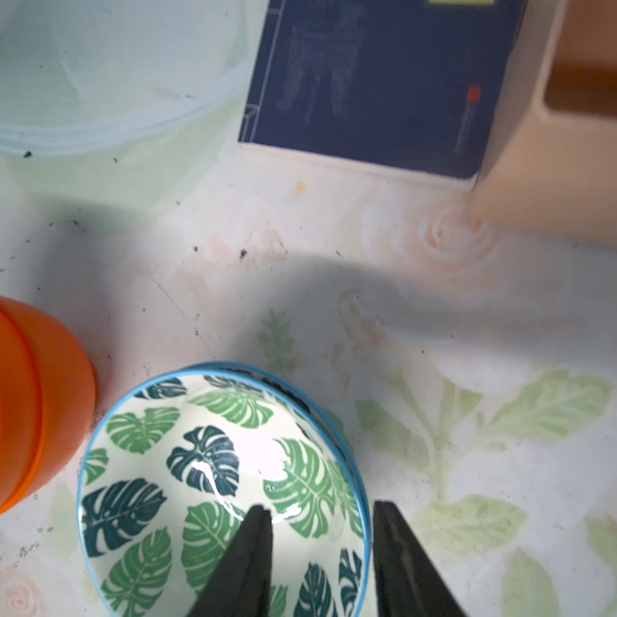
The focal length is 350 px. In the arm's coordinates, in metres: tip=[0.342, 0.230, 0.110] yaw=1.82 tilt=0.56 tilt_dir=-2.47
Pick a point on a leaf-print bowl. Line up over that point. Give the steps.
Leaf-print bowl: at (213, 442)
Going straight down, the gripper lands at: (339, 467)
Offset right in the image: about -0.075 m
Offset up in the image: about -0.008 m, after correcting for the viewing angle (in raw pixels, the point is above the landing spot)
Image right, in the arm's axes = (cos(yaw), sin(yaw)) = (cos(1.82), sin(1.82)) = (-0.247, 0.969)
Image up, in the arm's axes = (-sin(yaw), cos(yaw)) = (-0.969, -0.247)
Move = offset right * image right + offset up * image up = -0.075 * (-0.247, 0.969) + (-0.008) * (-0.969, -0.247) = (0.026, -0.071) m
Target = tip + move = (0.342, 0.230) + (0.026, -0.071) = (0.368, 0.159) m
Distance to move = sqrt(0.026^2 + (-0.071)^2) = 0.076 m
Lined up already (within 0.02 m)? 0.076 >= 0.02, so no
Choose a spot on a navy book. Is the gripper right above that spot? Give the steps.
Navy book: at (378, 78)
Going straight down, the gripper lands at: (339, 467)
Offset right in the image: about 0.011 m
Offset up in the image: about 0.173 m
Image right, in the arm's axes = (cos(yaw), sin(yaw)) = (cos(1.82), sin(1.82)) = (-0.247, 0.969)
Image up, in the arm's axes = (-sin(yaw), cos(yaw)) = (-0.969, -0.247)
Move = offset right * image right + offset up * image up = 0.011 * (-0.247, 0.969) + 0.173 * (-0.969, -0.247) = (-0.170, -0.032) m
Target = tip + move = (0.342, 0.230) + (-0.170, -0.032) = (0.172, 0.198) m
Distance to move = sqrt((-0.170)^2 + (-0.032)^2) = 0.173 m
Lined up (within 0.02 m)? 0.173 >= 0.02, so no
